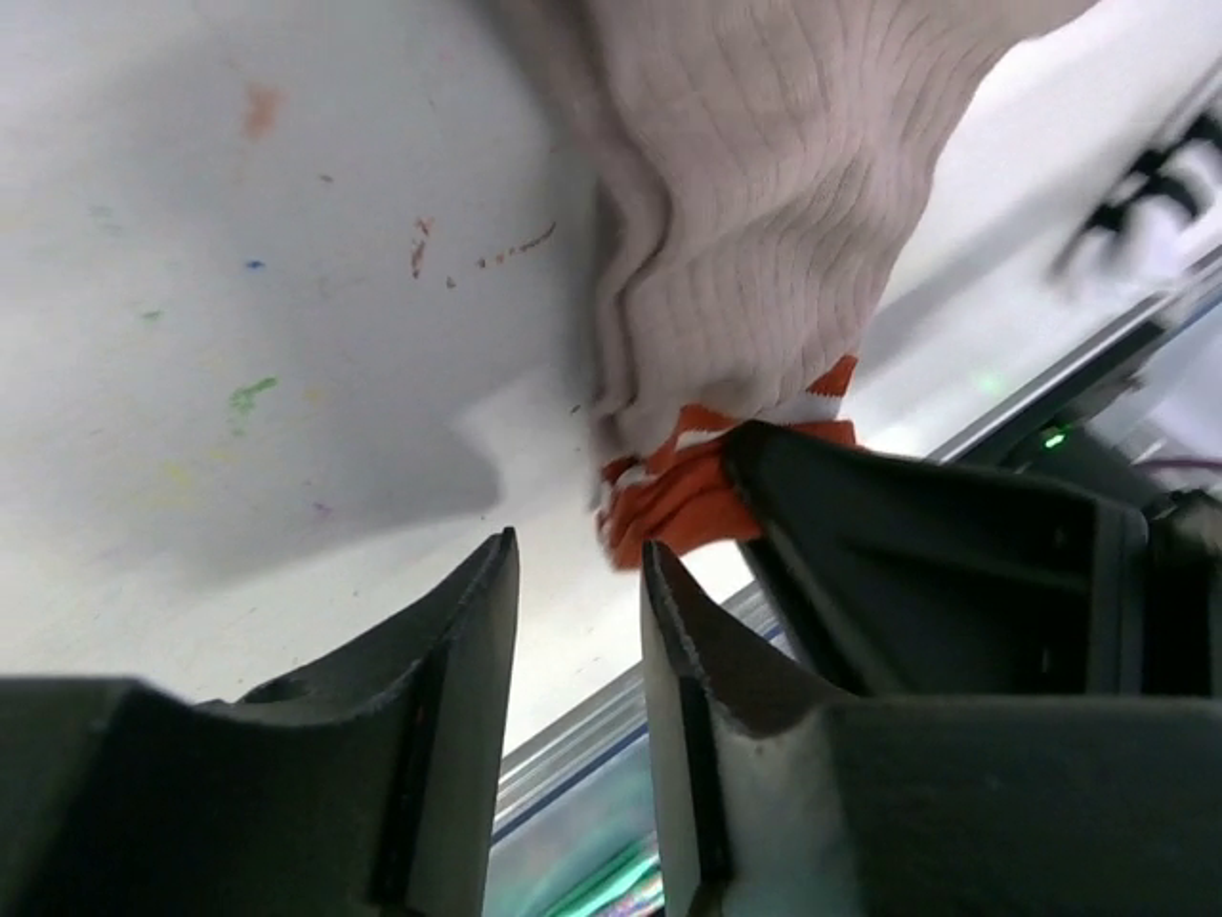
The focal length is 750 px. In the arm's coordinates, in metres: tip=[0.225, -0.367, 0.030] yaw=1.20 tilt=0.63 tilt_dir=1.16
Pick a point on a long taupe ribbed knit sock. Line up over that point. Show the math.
Long taupe ribbed knit sock: at (760, 134)
Where the gripper would land: (526, 486)
Error right in the picture ≈ 0.037 m
Error up in the picture ≈ 0.072 m
Picture right, in the arm's axes = (cos(yaw), sin(yaw)) = (cos(1.20), sin(1.20)) = (0.362, 0.932)
Picture up, in the arm's axes = (-sin(yaw), cos(yaw)) = (-0.932, 0.362)
Move = error right × picture right + error up × picture up = 0.037 × (0.362, 0.932) + 0.072 × (-0.932, 0.362) = (-0.054, 0.061) m
Goal = tip + move = (0.225, -0.367) + (-0.054, 0.061) = (0.171, -0.306) m
Distance to move = √((-0.054)² + 0.061²) = 0.081 m
Lined up to begin with (within 0.02 m)? 0.081 ≥ 0.02, so no
